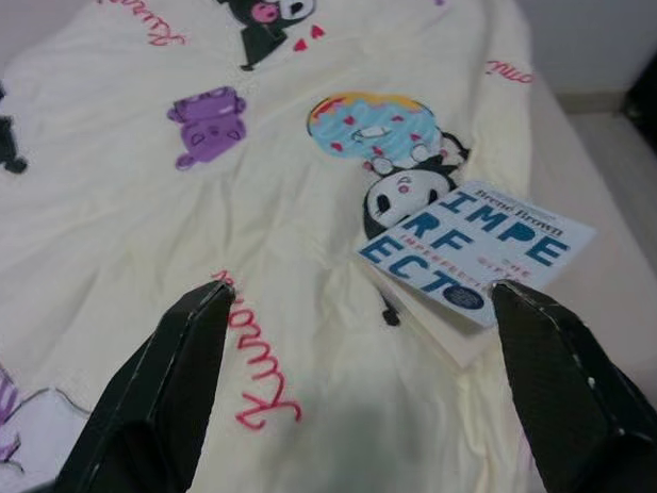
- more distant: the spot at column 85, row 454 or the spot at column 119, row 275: spot at column 119, row 275
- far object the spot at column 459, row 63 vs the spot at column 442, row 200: spot at column 459, row 63
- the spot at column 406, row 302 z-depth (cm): 38.3
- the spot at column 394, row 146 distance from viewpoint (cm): 48.1
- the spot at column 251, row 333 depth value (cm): 34.6
